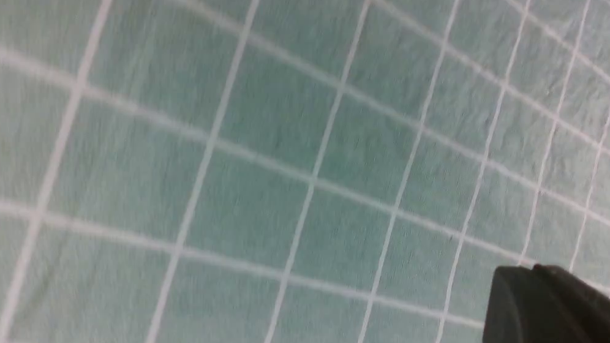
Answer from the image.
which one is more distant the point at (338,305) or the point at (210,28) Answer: The point at (338,305).
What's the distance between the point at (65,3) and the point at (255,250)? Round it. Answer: 0.11 metres.
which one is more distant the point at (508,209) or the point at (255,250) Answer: The point at (508,209).
